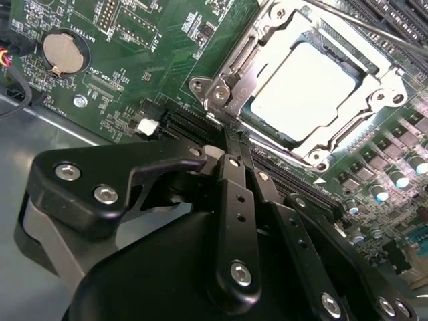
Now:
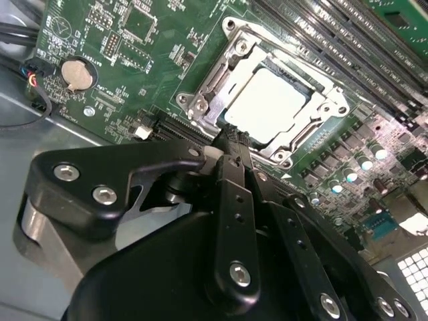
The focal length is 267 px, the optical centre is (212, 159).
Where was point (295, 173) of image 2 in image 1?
[331, 177]
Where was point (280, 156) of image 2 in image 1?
[316, 156]
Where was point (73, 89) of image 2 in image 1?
[59, 72]
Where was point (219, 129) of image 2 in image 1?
[242, 123]
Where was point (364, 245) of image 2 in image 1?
[410, 262]
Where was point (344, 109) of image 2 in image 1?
[400, 97]
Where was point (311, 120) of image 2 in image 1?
[359, 111]
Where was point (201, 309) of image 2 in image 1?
on the gripper
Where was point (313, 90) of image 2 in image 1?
[365, 72]
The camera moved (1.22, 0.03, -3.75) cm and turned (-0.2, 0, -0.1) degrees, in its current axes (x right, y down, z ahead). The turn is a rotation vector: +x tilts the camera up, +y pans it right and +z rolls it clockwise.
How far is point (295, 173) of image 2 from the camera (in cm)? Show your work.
Same point in image 1: (331, 177)
Lens distortion: small
With the camera's turn undone = (331, 177) rotated by (0.2, 0, 0.1) degrees = (331, 176)
Parallax in x = 331 - 295 = 36 px
Pixels from centre = 331 - 212 = 119 px
Depth = (focal length × move right - pixels from centre × move ahead) / parallax = (267 × 1.22 - 119 × (-3.75)) / 36 = (325.74 - (-446.25)) / 36 = 771.99 / 36 = 21.4 cm
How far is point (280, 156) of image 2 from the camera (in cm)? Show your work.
Same point in image 1: (316, 156)
Lens distortion: small
With the camera's turn undone = (316, 156) rotated by (0.2, 0, 0.1) degrees = (316, 155)
Parallax in x = 316 - 280 = 36 px
Pixels from centre = 316 - 212 = 104 px
Depth = (focal length × move right - pixels from centre × move ahead) / parallax = (267 × 1.22 - 104 × (-3.75)) / 36 = (325.74 - (-390)) / 36 = 715.74 / 36 = 19.9 cm
